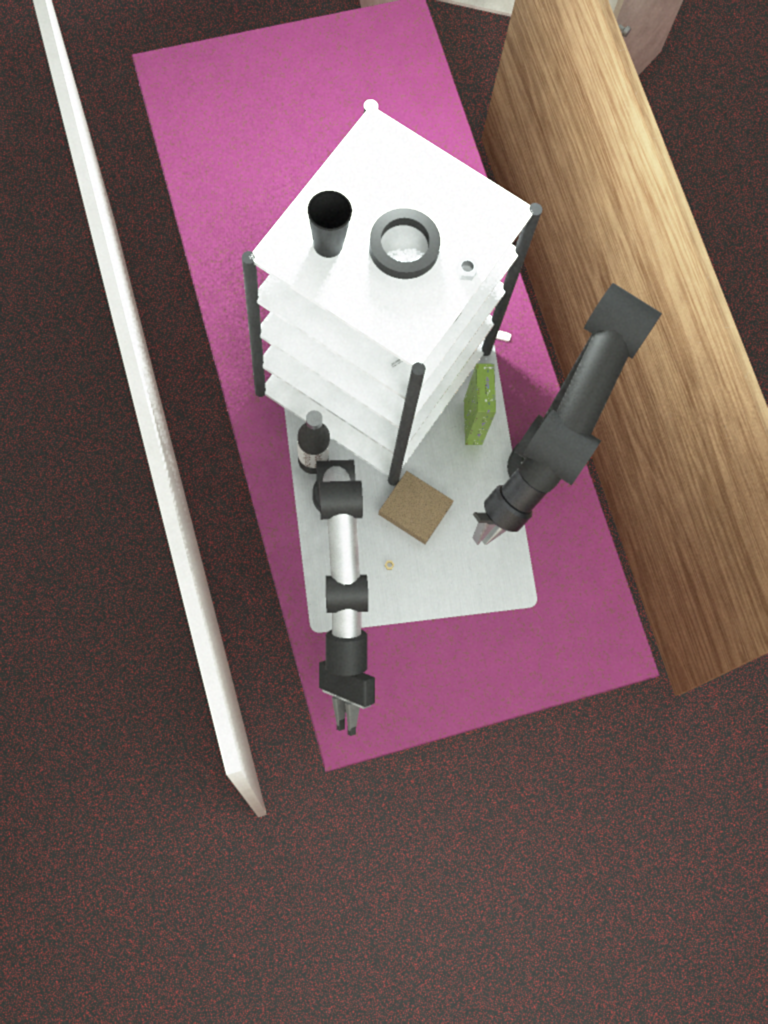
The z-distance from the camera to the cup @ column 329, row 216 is 6.3 ft.
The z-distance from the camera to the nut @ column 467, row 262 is 6.4 ft.
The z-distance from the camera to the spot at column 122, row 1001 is 9.1 ft.
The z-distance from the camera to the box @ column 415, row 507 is 7.9 ft.
